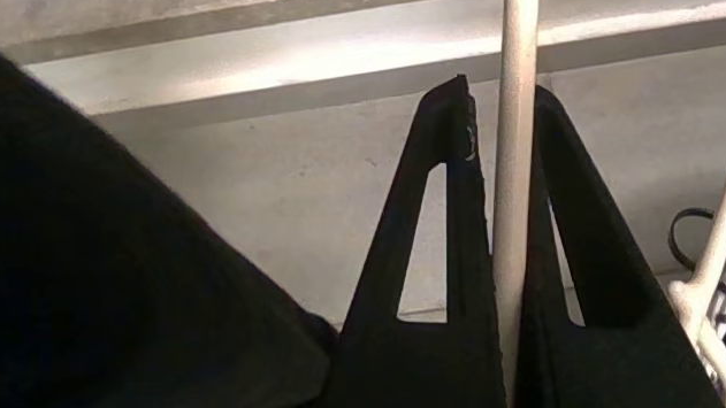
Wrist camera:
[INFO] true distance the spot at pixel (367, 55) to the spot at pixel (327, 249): 20.9 cm
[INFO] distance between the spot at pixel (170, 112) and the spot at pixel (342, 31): 22.0 cm
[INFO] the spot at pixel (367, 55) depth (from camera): 74.3 cm
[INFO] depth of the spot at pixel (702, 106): 76.2 cm
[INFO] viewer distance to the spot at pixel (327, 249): 80.7 cm
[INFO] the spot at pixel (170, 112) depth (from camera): 80.3 cm
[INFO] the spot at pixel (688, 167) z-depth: 75.5 cm
